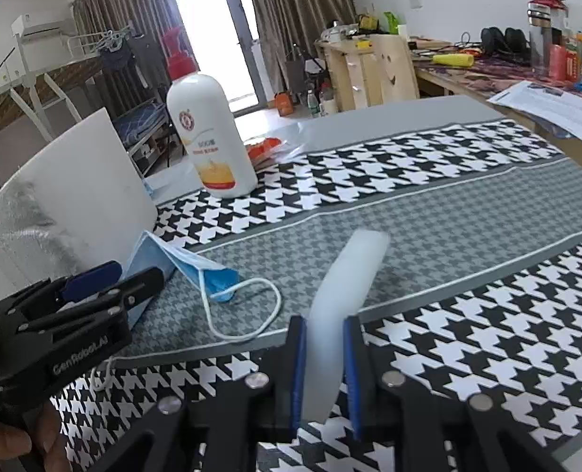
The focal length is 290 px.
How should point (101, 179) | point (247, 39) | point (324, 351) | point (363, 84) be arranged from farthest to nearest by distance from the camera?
point (247, 39)
point (363, 84)
point (101, 179)
point (324, 351)

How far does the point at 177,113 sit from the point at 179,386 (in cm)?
24.8

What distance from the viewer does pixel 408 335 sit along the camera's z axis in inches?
5.83

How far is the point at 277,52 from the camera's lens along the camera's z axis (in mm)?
2867

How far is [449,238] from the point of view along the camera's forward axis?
7.54 inches

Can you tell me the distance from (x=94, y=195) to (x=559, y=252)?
38.2 centimetres

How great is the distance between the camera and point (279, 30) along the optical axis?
2.71 metres

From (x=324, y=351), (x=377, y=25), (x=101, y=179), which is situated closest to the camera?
(x=324, y=351)

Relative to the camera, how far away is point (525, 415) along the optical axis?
87mm

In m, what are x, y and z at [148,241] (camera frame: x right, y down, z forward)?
(-0.122, 0.003, 0.225)

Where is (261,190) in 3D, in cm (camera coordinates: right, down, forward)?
(-3.2, -5.0, 31.5)

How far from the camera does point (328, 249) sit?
0.22 m

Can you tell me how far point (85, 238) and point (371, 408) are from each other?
9.13 inches

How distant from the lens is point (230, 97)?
3421 mm

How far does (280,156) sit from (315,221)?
0.511 ft

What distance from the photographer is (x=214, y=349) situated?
180 mm

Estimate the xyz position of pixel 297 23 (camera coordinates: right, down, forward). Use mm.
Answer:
(-5, -2454, 2687)

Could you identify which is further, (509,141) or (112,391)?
(509,141)

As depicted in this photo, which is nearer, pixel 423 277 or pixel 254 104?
pixel 423 277

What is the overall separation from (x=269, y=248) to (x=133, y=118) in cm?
345.2

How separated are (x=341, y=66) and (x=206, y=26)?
2048 millimetres

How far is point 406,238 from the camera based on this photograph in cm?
20.4
